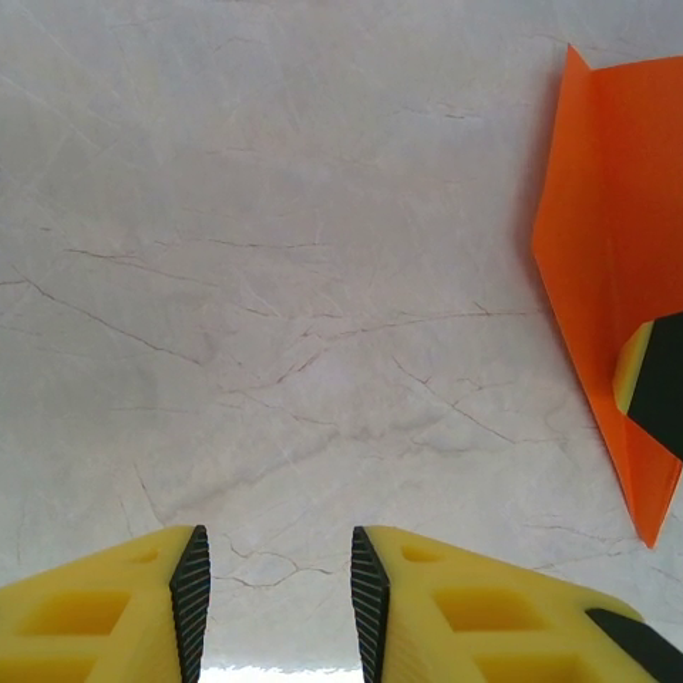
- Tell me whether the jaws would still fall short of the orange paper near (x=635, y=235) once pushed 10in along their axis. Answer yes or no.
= No
